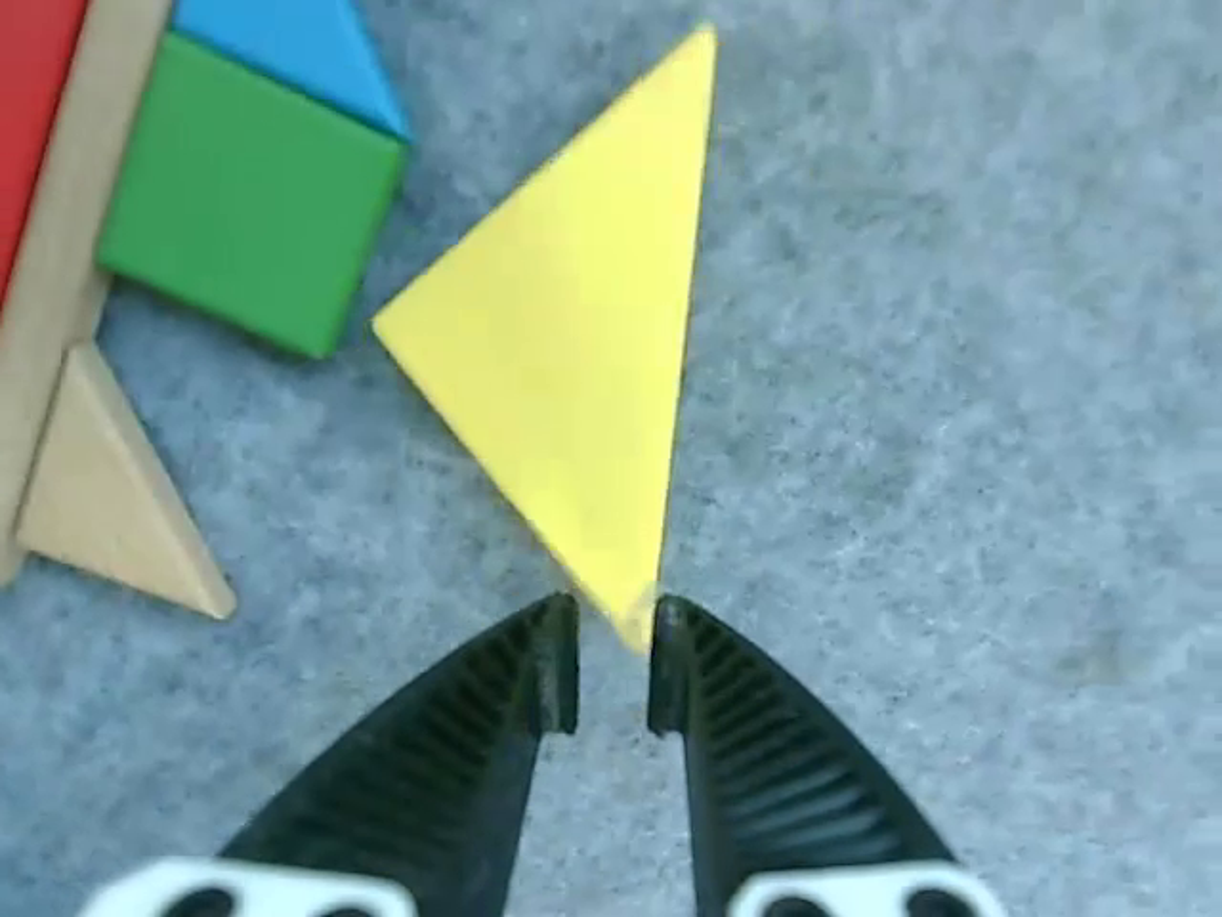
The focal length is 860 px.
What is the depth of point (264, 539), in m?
0.149
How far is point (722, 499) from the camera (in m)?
0.153
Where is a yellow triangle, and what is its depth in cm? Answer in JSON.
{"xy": [562, 335], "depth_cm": 13.4}
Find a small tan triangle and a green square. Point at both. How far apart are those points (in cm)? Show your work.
Small tan triangle: pixel (105, 497), depth ≈ 13.7 cm
Green square: pixel (251, 190), depth ≈ 12.7 cm
Offset across the image ≈ 5.3 cm
Depth offset = 13.7 - 12.7 = 1.0 cm
Total distance = √(offset across the image² + depth offset²) = √(5.3² + 1.0²) = 5.4 cm
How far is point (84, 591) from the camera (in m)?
0.149
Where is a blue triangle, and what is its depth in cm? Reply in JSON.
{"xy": [287, 50], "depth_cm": 12.2}
